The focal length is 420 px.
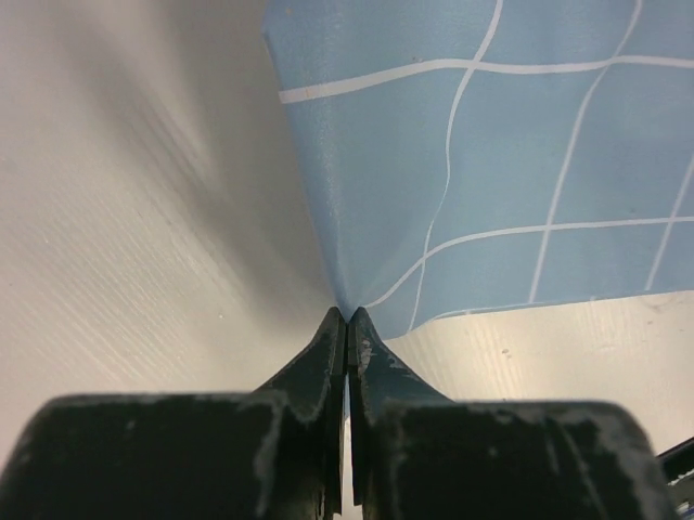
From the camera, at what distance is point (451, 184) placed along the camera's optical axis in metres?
0.196

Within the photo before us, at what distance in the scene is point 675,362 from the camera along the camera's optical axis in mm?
297

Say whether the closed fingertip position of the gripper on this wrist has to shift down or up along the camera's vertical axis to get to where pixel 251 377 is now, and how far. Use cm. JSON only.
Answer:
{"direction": "down", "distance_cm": 4.2}

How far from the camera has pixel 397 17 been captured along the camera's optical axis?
0.158m

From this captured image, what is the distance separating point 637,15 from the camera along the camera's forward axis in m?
0.178

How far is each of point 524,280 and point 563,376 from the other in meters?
0.089

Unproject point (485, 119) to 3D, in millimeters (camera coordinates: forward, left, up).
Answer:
(186, -58, 62)

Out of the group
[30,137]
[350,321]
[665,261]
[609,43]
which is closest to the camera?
[350,321]

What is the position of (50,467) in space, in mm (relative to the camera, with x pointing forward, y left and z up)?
(31, 22, -15)

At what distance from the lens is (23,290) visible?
6.77 inches

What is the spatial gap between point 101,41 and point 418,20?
11.3 centimetres

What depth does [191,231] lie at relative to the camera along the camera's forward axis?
7.01 inches

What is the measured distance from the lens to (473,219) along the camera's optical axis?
0.208 m

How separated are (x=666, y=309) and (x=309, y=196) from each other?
0.246m

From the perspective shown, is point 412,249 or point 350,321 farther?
point 412,249

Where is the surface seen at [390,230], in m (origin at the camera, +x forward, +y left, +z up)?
(0.199, -0.017, 0.014)

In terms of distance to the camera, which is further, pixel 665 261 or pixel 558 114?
pixel 665 261

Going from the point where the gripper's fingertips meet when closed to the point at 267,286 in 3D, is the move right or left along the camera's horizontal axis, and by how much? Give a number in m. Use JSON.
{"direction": "left", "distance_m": 0.038}

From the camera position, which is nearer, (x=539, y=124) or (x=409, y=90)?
(x=409, y=90)

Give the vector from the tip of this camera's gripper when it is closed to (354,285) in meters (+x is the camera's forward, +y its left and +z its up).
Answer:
(0.056, -0.002, 0.006)

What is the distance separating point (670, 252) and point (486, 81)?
0.542 ft

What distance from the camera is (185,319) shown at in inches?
7.66

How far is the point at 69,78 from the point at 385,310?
0.532ft

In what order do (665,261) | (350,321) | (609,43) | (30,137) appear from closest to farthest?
(350,321) < (30,137) < (609,43) < (665,261)

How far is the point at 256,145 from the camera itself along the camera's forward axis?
0.170 m

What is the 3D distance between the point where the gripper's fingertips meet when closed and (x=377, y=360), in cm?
5.5

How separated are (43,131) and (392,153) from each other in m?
0.132
